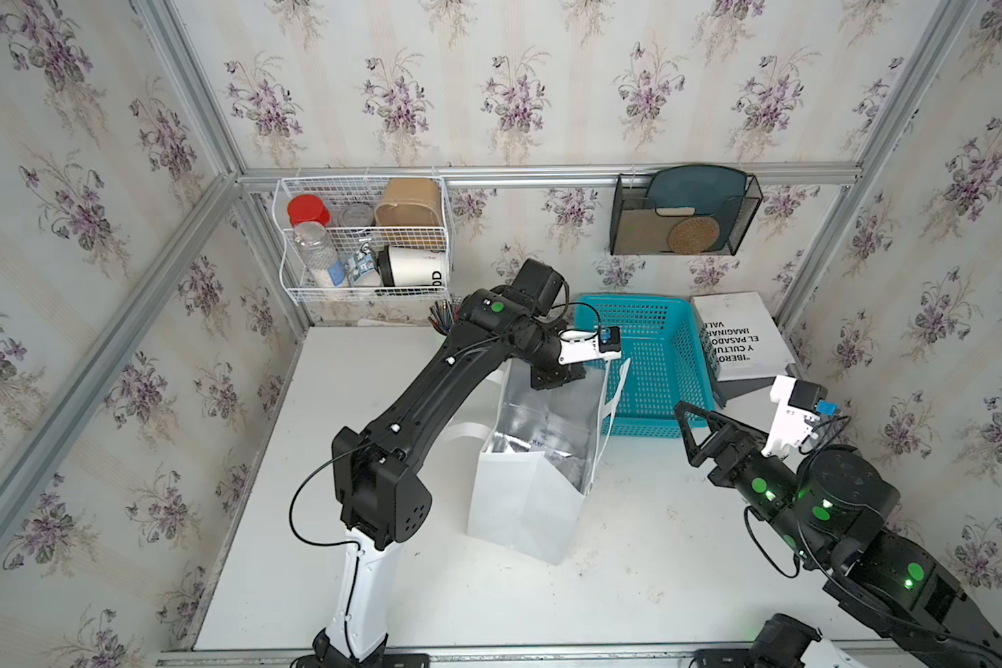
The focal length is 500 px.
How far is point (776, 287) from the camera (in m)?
1.21
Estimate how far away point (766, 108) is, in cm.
90.5
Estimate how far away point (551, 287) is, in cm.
68.2
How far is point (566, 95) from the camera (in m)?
0.89
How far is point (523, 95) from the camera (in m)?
0.89
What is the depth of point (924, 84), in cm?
83.2
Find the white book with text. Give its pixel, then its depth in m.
(745, 340), 1.087 m
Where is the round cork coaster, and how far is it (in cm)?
(687, 235), 99.3 cm
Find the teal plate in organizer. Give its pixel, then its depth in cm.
(701, 191), 94.5 cm
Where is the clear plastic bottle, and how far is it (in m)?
(317, 256), 0.933 m
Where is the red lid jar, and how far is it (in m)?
(303, 208), 0.940 m
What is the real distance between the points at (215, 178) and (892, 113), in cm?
121.2
